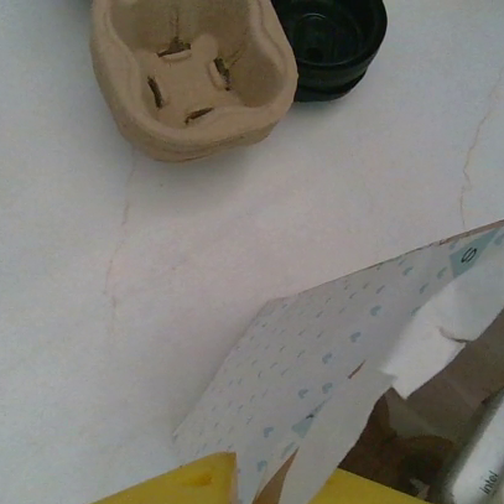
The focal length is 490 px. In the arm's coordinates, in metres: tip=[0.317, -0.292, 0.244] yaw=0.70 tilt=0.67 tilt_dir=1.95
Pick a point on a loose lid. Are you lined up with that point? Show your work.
Loose lid: at (327, 39)
Where the gripper would land if it went straight down: (255, 477)
Error right in the image ≈ 0.103 m
Error up in the image ≈ 0.256 m
Image right, in the arm's axes = (cos(yaw), sin(yaw)) = (cos(0.70), sin(0.70)) = (0.765, 0.644)
Image up, in the arm's axes = (-sin(yaw), cos(yaw)) = (-0.644, 0.765)
Move = error right × image right + error up × image up = 0.103 × (0.765, 0.644) + 0.256 × (-0.644, 0.765) = (-0.086, 0.262) m
New position = tip + move = (0.317, -0.292) + (-0.086, 0.262) = (0.231, -0.030) m
Length of the move = √((-0.086)² + 0.262²) = 0.276 m
Lined up (within 0.02 m)? 0.276 ≥ 0.02, so no
